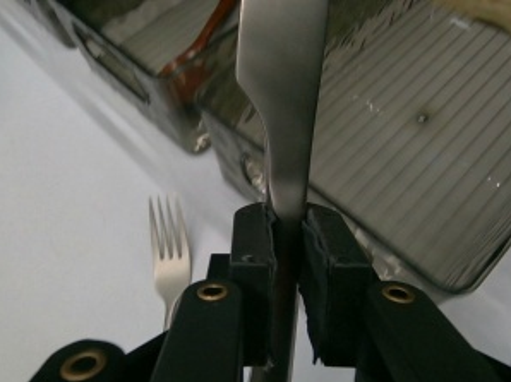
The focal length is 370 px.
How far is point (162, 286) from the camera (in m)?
0.228
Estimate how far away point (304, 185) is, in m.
0.094
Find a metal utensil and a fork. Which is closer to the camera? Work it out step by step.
Metal utensil: at (280, 47), depth ≈ 8.1 cm
Fork: at (170, 242), depth ≈ 24.0 cm
Depths: 8.1 < 24.0
Answer: metal utensil
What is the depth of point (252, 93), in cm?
8.5
